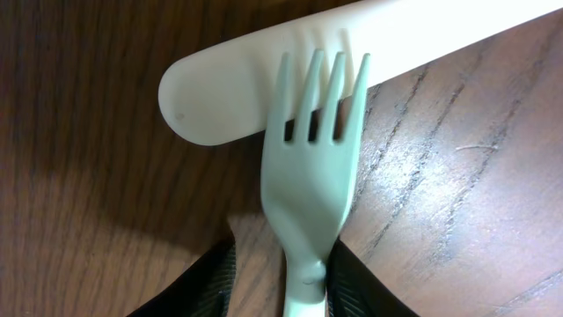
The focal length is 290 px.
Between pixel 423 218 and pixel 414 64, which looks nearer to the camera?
pixel 414 64

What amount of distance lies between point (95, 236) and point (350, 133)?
3.43 inches

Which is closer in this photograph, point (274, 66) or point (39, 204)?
point (274, 66)

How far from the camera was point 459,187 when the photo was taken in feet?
0.274

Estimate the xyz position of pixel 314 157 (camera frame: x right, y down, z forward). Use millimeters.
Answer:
(9, 0, 71)

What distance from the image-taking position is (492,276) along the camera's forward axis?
0.099 meters

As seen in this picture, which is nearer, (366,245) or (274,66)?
(274,66)

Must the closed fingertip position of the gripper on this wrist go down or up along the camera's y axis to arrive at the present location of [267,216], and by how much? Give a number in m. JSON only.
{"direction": "up", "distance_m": 0.019}

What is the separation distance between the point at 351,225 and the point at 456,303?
5.6 centimetres

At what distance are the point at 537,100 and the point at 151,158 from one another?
10.3 centimetres

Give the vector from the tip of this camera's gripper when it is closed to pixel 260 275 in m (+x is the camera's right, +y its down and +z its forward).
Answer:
(-0.006, 0.006, 0.005)

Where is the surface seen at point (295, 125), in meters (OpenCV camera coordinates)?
(0.004, -0.008, 0.069)

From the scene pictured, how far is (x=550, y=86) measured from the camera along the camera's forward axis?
0.071 m

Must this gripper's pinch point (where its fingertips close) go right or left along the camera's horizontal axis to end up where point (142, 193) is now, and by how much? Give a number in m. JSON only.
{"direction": "left", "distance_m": 0.041}

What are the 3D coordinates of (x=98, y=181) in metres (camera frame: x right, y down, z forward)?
(-0.053, 0.007, 0.084)

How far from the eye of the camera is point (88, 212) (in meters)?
0.089

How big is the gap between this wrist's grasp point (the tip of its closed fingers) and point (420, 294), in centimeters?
5.5

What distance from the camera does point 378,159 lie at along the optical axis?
0.080m

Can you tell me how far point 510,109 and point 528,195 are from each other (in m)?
0.030

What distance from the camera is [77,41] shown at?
0.067 metres

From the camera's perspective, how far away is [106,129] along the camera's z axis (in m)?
0.076

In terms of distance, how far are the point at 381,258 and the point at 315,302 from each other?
26 mm

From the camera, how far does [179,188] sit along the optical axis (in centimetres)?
8.4

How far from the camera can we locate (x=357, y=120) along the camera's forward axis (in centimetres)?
6.8

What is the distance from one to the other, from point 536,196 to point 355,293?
6.5cm
